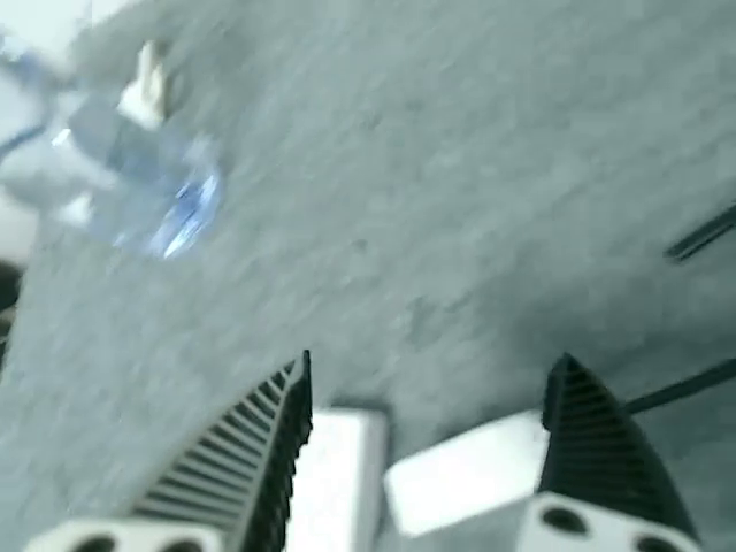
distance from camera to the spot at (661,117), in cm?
I'd estimate 16.8 cm.
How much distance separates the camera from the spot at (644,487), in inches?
The depth is 3.2 in.
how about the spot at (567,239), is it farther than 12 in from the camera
No
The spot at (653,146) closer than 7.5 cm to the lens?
No
